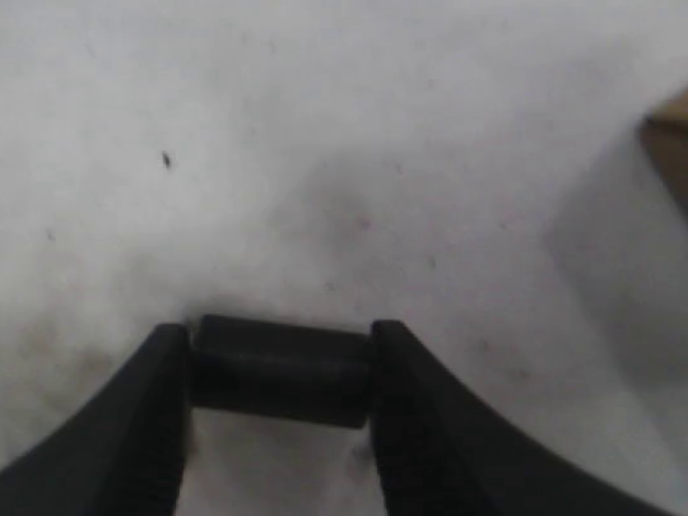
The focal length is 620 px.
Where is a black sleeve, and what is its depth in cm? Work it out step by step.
Location: (280, 372)
Edge pixels: (274, 416), (286, 325)
Apparent size = sqrt((286 - 274)**2 + (416 - 325)**2) = 92 px
Actual size ~ 1.7 cm
Depth = focal length * actual size / apparent size = 620 * 1.7 / 92 = 11.5 cm
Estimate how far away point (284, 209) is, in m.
0.127
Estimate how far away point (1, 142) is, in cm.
12.0
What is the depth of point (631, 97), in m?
0.128
